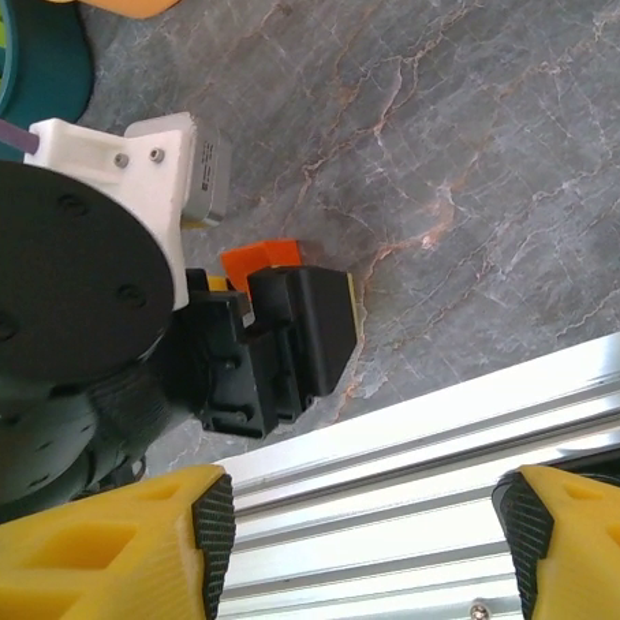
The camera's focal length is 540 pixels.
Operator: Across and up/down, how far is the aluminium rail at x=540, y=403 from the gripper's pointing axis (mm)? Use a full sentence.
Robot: The alignment correction needed for the aluminium rail at x=540, y=403 in the end effector's frame is 84 millimeters to the right and 92 millimeters down.
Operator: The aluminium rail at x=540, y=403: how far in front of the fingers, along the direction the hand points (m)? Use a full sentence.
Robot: The approach-axis offset between the TCP and the aluminium rail at x=540, y=403 is 0.140 meters.
